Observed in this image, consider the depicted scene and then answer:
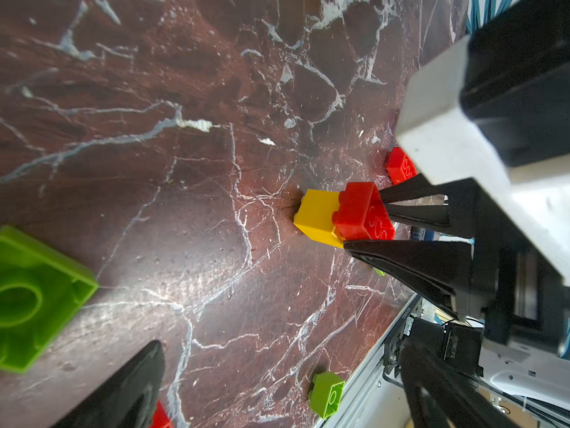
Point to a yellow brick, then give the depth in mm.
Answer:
(317,218), 187 mm

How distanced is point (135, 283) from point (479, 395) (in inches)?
5.60

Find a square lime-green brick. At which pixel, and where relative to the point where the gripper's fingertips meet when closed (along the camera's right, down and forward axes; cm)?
[8,300], offset (-9.3, -2.3, -1.5)

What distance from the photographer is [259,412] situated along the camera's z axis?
0.207 meters

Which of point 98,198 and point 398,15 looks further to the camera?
point 398,15

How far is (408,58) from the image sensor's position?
0.340m

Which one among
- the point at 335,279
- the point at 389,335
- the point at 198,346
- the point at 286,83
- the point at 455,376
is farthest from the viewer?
the point at 389,335

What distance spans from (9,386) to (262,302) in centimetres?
13.3

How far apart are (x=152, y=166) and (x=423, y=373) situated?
14.0 centimetres

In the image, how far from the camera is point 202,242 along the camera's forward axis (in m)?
0.146

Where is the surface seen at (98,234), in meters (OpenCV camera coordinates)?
(-0.085, 0.009, 0.108)

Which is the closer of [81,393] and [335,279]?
[81,393]

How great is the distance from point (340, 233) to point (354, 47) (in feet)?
0.597

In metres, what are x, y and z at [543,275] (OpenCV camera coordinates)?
(0.104, 0.023, 0.098)

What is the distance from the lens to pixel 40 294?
0.082 meters

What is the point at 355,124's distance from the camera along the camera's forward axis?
0.259 metres

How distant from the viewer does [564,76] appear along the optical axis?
0.049 m

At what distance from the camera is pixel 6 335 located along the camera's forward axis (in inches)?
3.16

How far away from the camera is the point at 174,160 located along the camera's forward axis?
0.419ft
